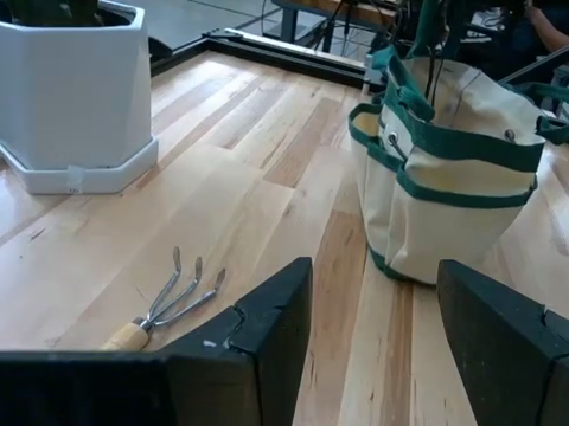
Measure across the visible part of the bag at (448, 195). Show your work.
Actual size ≈ 17.4 cm
Edge pixels: (427, 283), (480, 71)
Size in the image = √((480 − 427)² + (283 − 71)²) = 219 px
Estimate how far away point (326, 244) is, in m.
0.344
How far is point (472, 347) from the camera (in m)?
0.084
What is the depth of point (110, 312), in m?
0.250
